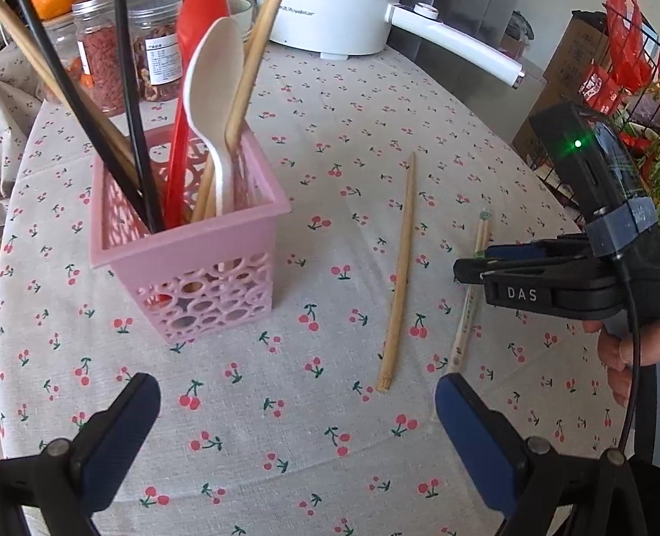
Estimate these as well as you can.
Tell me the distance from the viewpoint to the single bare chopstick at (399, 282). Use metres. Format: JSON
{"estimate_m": 0.222}
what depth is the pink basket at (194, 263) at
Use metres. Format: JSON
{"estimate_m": 0.124}
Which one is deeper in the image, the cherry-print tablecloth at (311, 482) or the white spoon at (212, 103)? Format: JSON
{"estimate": "cherry-print tablecloth"}
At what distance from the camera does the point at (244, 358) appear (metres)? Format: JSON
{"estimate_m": 0.181}
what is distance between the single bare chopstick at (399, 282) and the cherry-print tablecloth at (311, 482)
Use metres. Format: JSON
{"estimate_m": 0.139}
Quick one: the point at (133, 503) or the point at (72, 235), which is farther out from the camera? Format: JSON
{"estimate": "point at (72, 235)"}
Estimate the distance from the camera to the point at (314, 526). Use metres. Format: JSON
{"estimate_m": 0.135}
